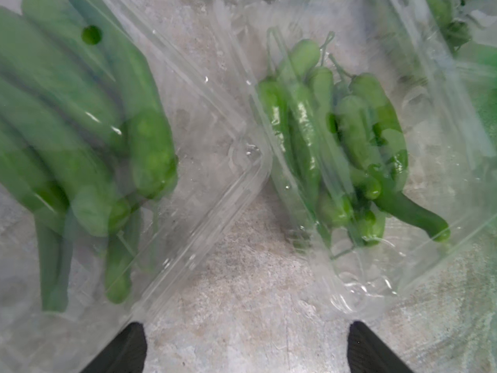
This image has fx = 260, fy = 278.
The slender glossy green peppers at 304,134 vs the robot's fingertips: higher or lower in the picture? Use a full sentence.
In the picture, the slender glossy green peppers at 304,134 appears higher than the robot's fingertips.

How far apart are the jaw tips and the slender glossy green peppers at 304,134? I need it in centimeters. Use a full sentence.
The distance from the fingertips to the slender glossy green peppers at 304,134 is 10.9 cm.

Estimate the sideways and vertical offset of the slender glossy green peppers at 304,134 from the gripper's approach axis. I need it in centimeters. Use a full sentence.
The alignment correction needed for the slender glossy green peppers at 304,134 in gripper coordinates is 3.6 cm to the right and 4.0 cm up.

